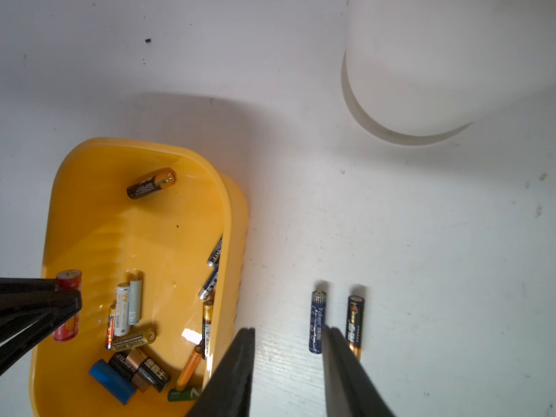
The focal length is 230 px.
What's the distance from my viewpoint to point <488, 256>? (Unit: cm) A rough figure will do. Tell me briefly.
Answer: The camera is separated from point <488, 256> by 18 centimetres.
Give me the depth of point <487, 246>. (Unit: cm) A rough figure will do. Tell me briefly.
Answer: Point <487, 246> appears at a camera distance of 18 centimetres.
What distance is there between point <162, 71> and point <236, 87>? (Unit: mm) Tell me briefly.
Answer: The Euclidean distance from point <162, 71> to point <236, 87> measures 88 millimetres.
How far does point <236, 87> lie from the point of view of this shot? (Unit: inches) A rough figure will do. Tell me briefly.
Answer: Measured from the camera, point <236, 87> is 9 inches away.
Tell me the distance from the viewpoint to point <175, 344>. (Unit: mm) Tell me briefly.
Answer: From the viewpoint of this photo, point <175, 344> is 244 millimetres away.
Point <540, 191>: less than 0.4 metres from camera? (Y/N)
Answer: Y
